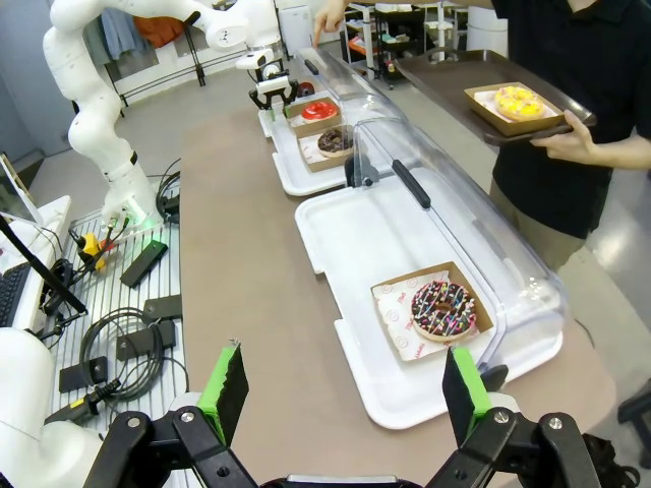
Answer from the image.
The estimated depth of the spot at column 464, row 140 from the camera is 2.285m.
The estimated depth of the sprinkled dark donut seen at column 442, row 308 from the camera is 0.494m.
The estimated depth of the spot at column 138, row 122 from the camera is 3.277m.
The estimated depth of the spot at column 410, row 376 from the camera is 0.467m.
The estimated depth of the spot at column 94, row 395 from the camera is 0.621m.
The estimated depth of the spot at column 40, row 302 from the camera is 0.842m.
